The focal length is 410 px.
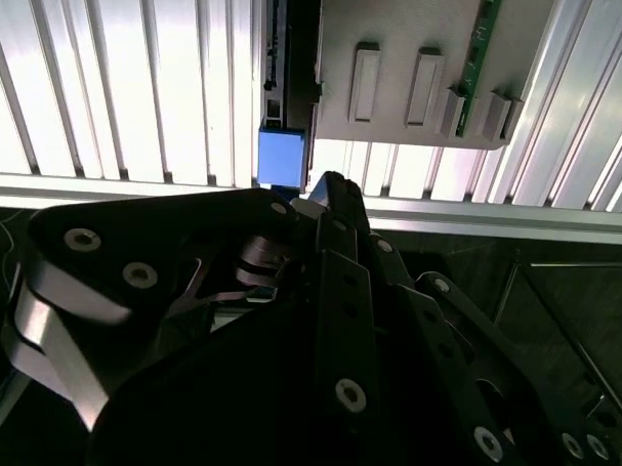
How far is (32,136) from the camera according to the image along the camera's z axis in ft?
1.117

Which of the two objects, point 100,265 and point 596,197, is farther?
point 596,197

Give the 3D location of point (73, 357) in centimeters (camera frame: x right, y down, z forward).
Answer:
(-4.4, 2.3, 7.4)

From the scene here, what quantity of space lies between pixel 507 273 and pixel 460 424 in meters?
1.389

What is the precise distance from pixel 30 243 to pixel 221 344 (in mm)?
39

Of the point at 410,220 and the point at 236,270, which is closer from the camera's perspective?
the point at 236,270

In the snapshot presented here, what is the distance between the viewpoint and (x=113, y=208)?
8.7 cm

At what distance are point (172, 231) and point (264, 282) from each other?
35 millimetres

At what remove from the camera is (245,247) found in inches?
4.33

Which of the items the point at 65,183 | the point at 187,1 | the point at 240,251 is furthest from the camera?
the point at 65,183

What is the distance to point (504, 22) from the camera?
0.947 ft

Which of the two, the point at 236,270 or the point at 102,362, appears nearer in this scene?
the point at 102,362

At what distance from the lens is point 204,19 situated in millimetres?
294

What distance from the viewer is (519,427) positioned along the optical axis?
0.089 m

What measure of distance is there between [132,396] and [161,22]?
306 mm

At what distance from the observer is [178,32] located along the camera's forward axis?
0.298m

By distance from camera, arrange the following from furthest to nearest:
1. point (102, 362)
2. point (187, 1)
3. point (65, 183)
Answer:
1. point (65, 183)
2. point (187, 1)
3. point (102, 362)

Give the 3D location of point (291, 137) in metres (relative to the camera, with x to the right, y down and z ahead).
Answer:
(-0.009, -0.042, 0.180)

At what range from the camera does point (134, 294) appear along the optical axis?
0.072 metres

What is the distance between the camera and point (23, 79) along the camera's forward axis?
314 millimetres

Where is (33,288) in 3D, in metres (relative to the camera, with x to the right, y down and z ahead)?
(-0.052, 0.010, 0.074)

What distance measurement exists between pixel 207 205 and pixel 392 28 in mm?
250

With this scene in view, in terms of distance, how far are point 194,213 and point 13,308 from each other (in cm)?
4.2
